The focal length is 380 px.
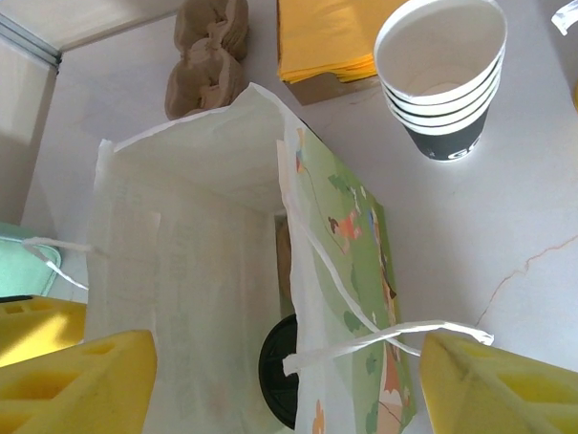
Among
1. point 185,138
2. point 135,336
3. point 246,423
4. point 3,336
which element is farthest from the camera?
point 246,423

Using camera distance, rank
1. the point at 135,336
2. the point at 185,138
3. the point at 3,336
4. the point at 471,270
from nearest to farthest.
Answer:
1. the point at 135,336
2. the point at 3,336
3. the point at 185,138
4. the point at 471,270

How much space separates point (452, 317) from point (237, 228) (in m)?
0.224

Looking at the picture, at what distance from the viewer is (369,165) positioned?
0.432 m

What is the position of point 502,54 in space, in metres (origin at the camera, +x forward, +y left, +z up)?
(0.249, -0.142, 0.108)

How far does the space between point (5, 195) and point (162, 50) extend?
1.502 ft

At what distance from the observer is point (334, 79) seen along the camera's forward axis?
43.3 centimetres

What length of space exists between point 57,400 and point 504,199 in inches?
15.49

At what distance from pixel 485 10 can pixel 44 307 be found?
0.336 metres

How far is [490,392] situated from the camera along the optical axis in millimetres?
65

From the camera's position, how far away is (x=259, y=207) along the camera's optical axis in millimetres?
400

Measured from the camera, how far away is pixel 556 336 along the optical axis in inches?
12.66

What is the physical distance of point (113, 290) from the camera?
0.783 ft

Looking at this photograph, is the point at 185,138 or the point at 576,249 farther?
the point at 576,249

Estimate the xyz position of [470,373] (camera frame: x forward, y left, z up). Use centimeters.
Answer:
(7.2, -3.5, -3.0)

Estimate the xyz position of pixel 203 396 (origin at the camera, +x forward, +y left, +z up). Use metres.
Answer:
(0.284, 0.065, -0.136)

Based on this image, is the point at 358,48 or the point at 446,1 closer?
the point at 446,1

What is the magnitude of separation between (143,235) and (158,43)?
0.519 metres

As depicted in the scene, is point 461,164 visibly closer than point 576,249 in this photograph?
No

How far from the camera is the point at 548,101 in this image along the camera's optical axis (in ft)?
1.202

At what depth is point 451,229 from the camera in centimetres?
37.8

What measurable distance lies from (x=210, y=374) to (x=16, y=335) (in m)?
0.145

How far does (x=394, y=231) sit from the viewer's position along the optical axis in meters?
0.402
